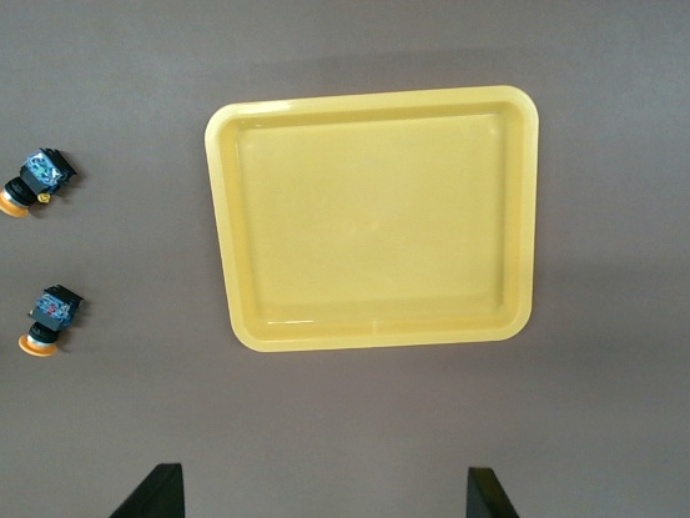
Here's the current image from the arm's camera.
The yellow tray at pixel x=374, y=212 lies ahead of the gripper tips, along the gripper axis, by 39 cm.
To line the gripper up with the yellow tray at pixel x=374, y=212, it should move 3 cm right and 11 cm up.
